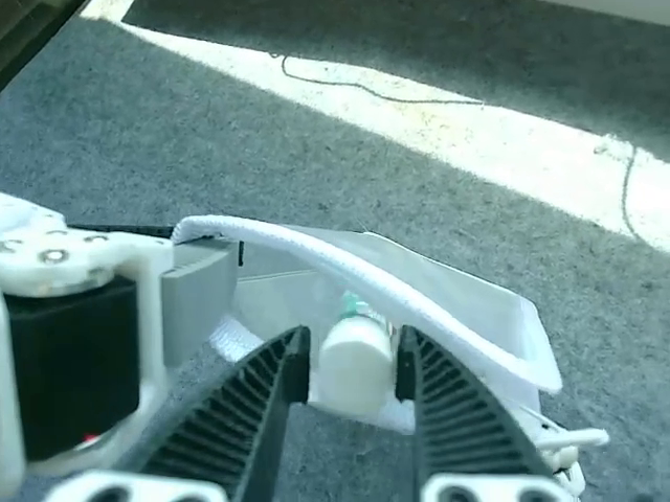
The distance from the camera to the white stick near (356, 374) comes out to twelve centimetres.
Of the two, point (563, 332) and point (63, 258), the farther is point (563, 332).
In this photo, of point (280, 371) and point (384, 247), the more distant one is point (384, 247).
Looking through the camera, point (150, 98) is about forty-eight centimetres away.
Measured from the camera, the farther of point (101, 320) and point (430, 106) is point (430, 106).
